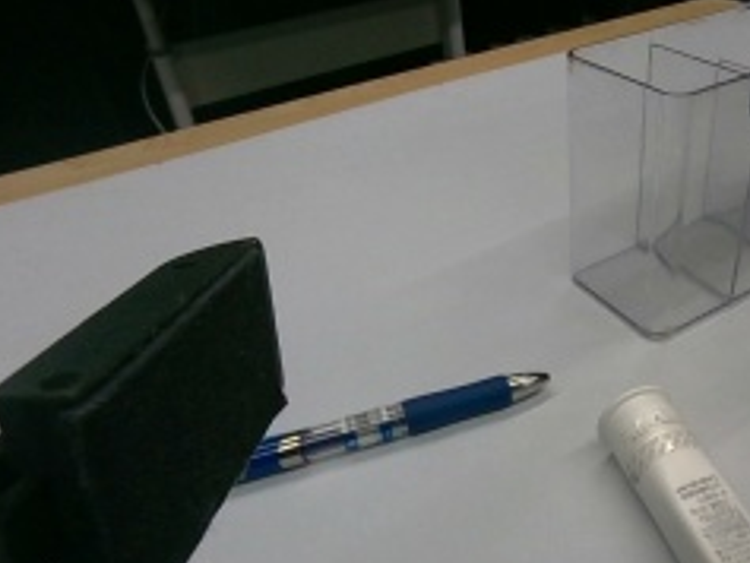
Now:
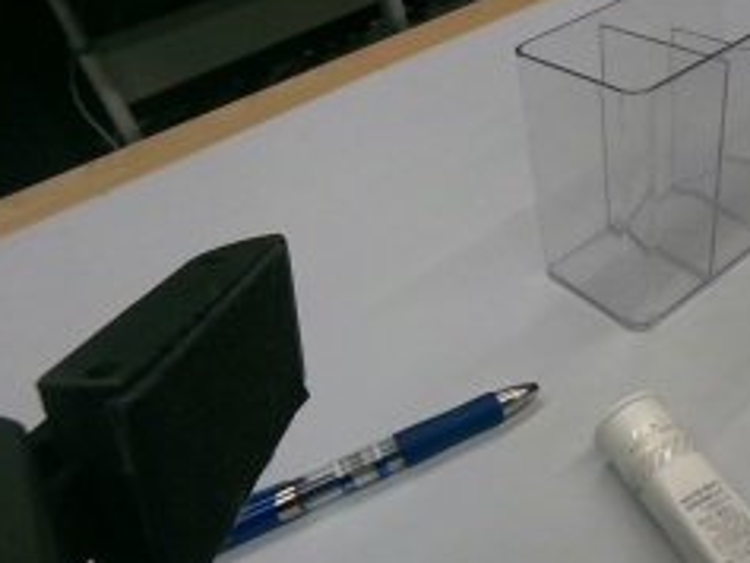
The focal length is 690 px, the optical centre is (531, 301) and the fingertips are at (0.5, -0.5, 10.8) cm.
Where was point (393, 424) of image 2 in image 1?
[402, 395]
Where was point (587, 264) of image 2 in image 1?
[611, 274]
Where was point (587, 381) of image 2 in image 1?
[597, 379]
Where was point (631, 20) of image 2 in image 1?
[680, 43]
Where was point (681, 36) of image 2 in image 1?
[728, 65]
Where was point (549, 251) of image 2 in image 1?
[575, 259]
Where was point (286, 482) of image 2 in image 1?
[291, 432]
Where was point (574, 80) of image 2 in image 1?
[621, 84]
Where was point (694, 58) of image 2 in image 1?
[740, 74]
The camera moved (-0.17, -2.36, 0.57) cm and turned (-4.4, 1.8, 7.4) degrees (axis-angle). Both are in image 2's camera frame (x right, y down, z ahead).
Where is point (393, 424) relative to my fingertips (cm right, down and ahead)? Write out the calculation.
In image 1: (402, 395)
Lens distortion: small
With the camera's turn undone = (402, 395) rotated by (4.4, -1.8, -7.4) degrees = (390, 359)
Shift in y = 359 − 424 = -65 px
Pixels from centre = 359 − 301 = 58 px
Depth = (focal length × move down − pixels from centre × move ahead) / shift = (690 × (-2.36) − 58 × 0.57) / (-65) = (-1628.4 − 33.06) / (-65) = -1661.46 / (-65) = 25.6 cm
Right of the camera = (x − centre x) × depth / focal length = (393 − 531) × 25.6 / 690 = -5.1 cm
Down from the camera = (y − centre y) × depth / focal length = (424 − 301) × 25.6 / 690 = 4.6 cm
Offset = (right, down, depth) − fingertips = (-5.1, 4.6, 25.6) − (0.5, -0.5, 10.8) = (-5.6, 5.1, 14.8) cm
Between the fingers? no
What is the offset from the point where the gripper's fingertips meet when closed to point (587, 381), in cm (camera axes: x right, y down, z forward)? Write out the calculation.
In image 1: (597, 379)
Lens distortion: small
With the camera's turn undone = (597, 379) rotated by (4.4, -1.8, -7.4) degrees = (581, 318)
Shift in y = 318 − 381 = -63 px
Pixels from centre = 318 − 301 = 17 px
Depth = (focal length × move down − pixels from centre × move ahead) / shift = (690 × (-2.36) − 17 × 0.57) / (-63) = (-1628.4 − 9.69) / (-63) = -1638.09 / (-63) = 26.0 cm
Right of the camera = (x − centre x) × depth / focal length = (587 − 531) × 26.0 / 690 = 2.1 cm
Down from the camera = (y − centre y) × depth / focal length = (381 − 301) × 26.0 / 690 = 3.0 cm
Offset = (right, down, depth) − fingertips = (2.1, 3.0, 26.0) − (0.5, -0.5, 10.8) = (1.6, 3.5, 15.2) cm
Between the fingers? no
